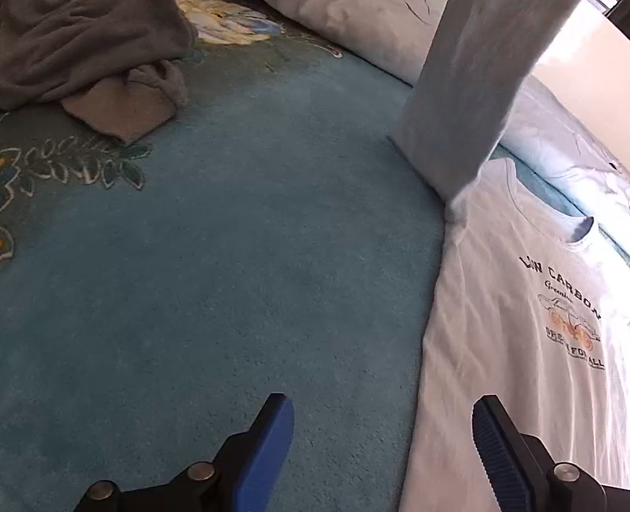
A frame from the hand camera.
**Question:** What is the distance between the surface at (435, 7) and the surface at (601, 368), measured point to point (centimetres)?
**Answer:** Approx. 105.8 cm.

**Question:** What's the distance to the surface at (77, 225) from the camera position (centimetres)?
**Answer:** Approx. 16.6 cm.

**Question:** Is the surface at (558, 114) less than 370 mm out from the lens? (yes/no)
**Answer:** No.

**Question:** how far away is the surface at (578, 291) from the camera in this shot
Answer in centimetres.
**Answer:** Approx. 31.5 cm.

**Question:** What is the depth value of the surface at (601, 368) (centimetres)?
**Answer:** Approx. 23.9 cm.

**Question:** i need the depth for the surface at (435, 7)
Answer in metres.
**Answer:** Approx. 0.860 m.

